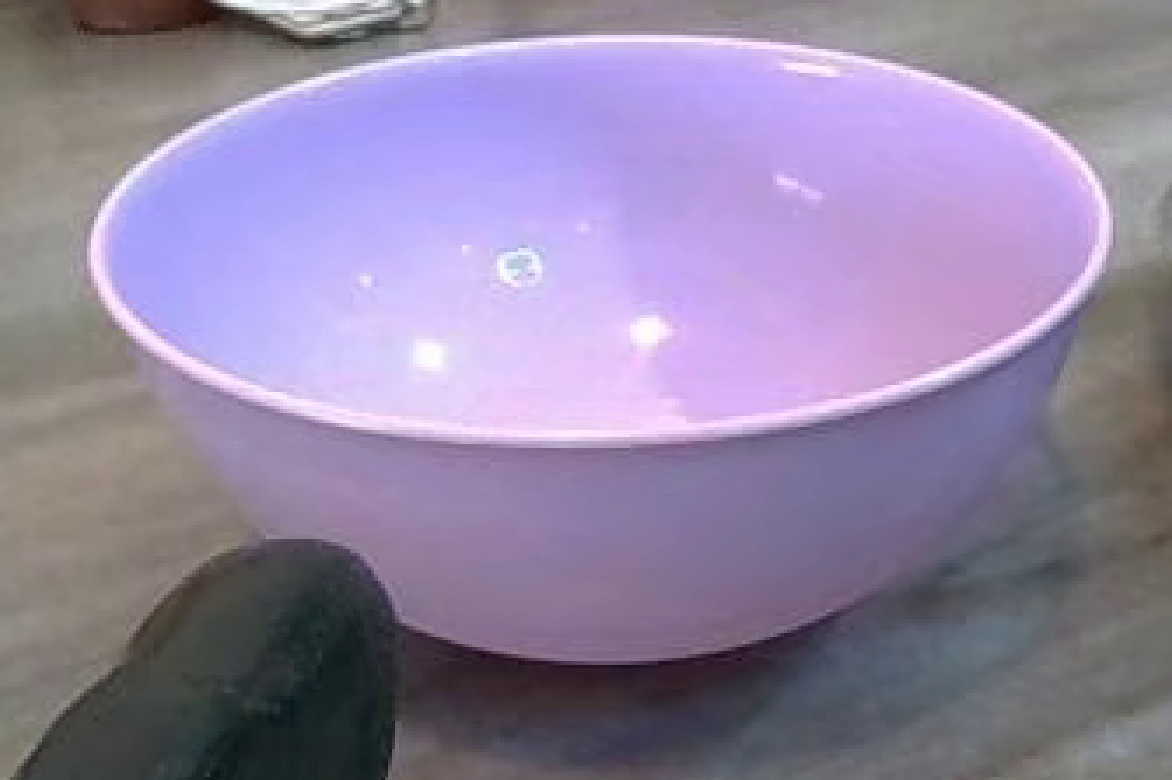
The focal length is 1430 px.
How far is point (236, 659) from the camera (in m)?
0.078
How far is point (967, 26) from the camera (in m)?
0.482
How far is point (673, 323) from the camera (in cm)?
26.4
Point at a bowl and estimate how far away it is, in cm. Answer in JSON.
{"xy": [645, 341], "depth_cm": 26.3}
